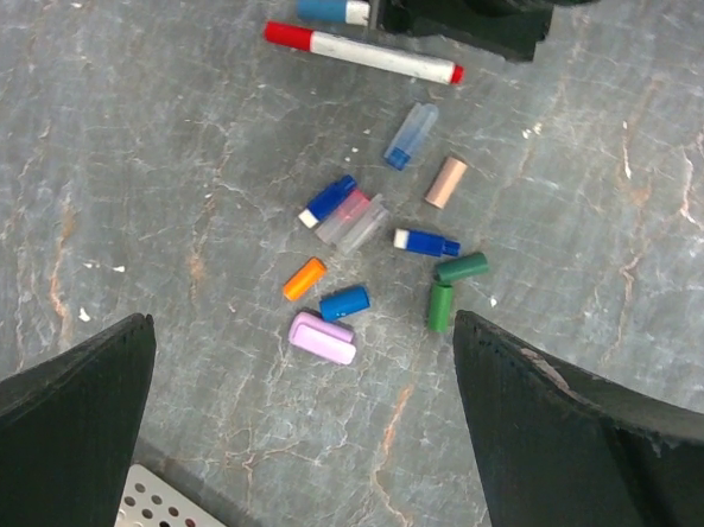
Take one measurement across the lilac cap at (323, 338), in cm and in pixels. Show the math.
True size ≈ 4.4 cm
Endpoints: (291, 325), (354, 351)
Size in the image = sqrt((354 - 291)^2 + (351 - 325)^2) = 68 px
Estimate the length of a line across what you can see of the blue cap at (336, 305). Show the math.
True size ≈ 3.3 cm
Endpoints: (320, 312), (368, 294)
Size in the image = sqrt((368 - 320)^2 + (312 - 294)^2) = 51 px
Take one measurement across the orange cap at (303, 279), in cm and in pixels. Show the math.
True size ≈ 3.2 cm
Endpoints: (286, 297), (321, 262)
Size in the image = sqrt((321 - 286)^2 + (297 - 262)^2) = 49 px
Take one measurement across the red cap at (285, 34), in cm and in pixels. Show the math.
True size ≈ 2.9 cm
Endpoints: (264, 30), (309, 40)
Size in the image = sqrt((309 - 264)^2 + (40 - 30)^2) = 46 px
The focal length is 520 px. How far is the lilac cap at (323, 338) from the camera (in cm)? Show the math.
Distance = focal length * true size / size in the image = 520 * 4.4 / 68 = 33.6 cm
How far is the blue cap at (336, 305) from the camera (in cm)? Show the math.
Distance = focal length * true size / size in the image = 520 * 3.3 / 51 = 33.6 cm
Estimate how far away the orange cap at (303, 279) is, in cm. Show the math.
Distance = focal length * true size / size in the image = 520 * 3.2 / 49 = 34.0 cm
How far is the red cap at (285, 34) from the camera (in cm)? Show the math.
Distance = focal length * true size / size in the image = 520 * 2.9 / 46 = 32.8 cm
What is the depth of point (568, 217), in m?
0.32
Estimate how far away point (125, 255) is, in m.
0.36
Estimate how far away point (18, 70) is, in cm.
35.0
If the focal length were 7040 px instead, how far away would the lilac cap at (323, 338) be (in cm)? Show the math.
Distance = focal length * true size / size in the image = 7040 * 4.4 / 68 = 455.5 cm
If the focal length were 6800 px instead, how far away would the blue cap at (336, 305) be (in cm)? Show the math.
Distance = focal length * true size / size in the image = 6800 * 3.3 / 51 = 440.0 cm
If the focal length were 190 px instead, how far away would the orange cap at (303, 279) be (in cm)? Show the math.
Distance = focal length * true size / size in the image = 190 * 3.2 / 49 = 12.4 cm
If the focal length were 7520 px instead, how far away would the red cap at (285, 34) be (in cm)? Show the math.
Distance = focal length * true size / size in the image = 7520 * 2.9 / 46 = 474.1 cm
